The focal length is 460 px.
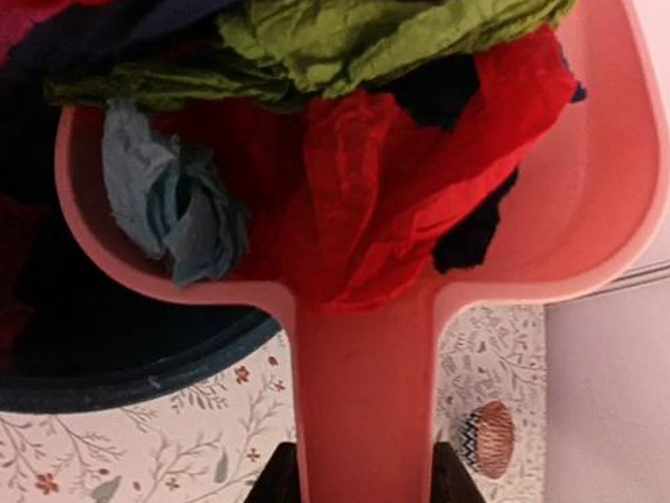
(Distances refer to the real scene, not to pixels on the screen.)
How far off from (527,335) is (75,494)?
814 millimetres

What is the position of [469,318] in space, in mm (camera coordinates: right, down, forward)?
(215, 110, 720)

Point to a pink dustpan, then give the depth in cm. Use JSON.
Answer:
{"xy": [612, 193], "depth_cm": 9.4}

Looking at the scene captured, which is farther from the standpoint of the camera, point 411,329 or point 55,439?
point 55,439

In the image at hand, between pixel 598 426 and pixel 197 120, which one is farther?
pixel 598 426

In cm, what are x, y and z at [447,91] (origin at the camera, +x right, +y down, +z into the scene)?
(2.1, -2.9, 8.0)

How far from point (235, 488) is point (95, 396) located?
34.7cm

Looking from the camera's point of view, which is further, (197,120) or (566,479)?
(566,479)

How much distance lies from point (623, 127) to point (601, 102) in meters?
0.011

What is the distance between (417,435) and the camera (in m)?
0.075

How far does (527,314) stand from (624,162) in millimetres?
864

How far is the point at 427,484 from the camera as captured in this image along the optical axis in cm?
7.6

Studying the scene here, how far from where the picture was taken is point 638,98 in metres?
0.087

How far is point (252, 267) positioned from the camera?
91 millimetres

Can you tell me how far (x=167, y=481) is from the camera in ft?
1.143

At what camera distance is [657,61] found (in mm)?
389

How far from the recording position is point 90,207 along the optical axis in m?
0.088

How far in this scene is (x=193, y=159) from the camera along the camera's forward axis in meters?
0.088
